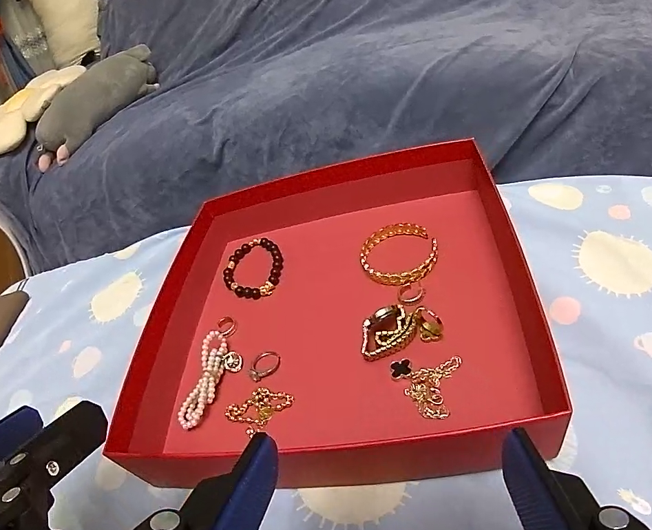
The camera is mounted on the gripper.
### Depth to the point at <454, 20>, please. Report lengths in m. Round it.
About 0.83 m

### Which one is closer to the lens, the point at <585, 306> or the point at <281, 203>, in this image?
The point at <585, 306>

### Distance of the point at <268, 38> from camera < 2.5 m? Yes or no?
Yes

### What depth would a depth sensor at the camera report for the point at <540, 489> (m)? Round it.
About 0.08 m

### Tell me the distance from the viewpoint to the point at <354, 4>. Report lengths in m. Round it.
About 0.96 m

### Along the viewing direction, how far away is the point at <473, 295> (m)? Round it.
About 0.26 m

